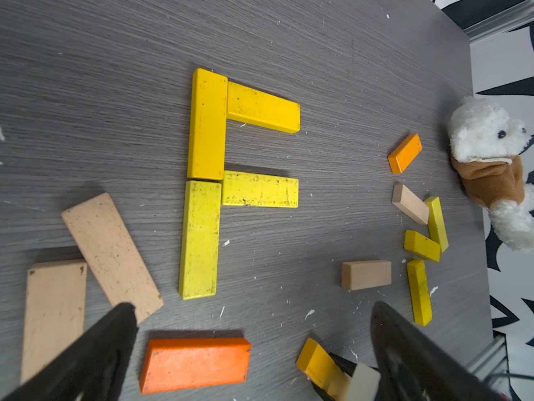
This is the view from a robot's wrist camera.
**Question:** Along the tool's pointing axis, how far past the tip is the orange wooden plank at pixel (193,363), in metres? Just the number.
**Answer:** 0.047

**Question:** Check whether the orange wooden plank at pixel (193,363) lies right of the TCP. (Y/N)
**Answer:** N

